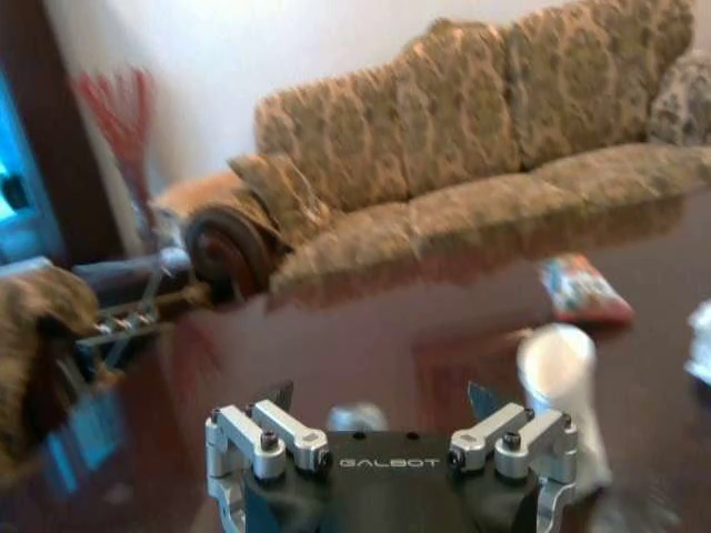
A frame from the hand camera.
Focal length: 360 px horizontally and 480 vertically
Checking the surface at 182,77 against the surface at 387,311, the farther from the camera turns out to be the surface at 182,77.
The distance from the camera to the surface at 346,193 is one hundred seventy-five centimetres.
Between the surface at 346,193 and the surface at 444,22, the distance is eighty-two centimetres.
